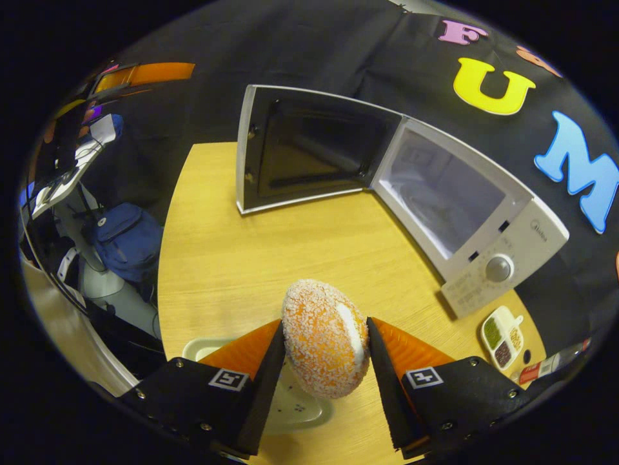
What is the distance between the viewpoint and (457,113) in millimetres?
504

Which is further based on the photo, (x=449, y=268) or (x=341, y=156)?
(x=341, y=156)

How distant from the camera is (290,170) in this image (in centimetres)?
33.5

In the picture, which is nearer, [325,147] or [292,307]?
[292,307]

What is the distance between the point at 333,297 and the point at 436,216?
400 mm

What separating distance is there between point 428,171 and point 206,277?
0.566m

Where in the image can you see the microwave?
(458, 200)

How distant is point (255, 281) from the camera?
0.881 ft

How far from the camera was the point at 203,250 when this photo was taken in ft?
0.939

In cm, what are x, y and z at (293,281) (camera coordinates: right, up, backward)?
(-2.4, -7.8, -28.0)

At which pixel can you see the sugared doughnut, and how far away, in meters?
[325, 340], 0.106 meters

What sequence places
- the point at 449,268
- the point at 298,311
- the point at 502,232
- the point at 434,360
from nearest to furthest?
the point at 434,360
the point at 298,311
the point at 502,232
the point at 449,268

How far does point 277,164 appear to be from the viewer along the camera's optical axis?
309 mm

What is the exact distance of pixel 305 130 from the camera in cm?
28.6

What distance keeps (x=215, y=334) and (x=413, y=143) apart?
56.1 cm

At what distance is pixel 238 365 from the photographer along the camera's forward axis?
0.248 ft

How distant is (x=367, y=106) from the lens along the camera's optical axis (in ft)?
0.962

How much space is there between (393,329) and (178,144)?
4.142 feet

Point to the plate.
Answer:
(291, 403)

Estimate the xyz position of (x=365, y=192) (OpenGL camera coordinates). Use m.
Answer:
(0.140, 0.114, -0.500)
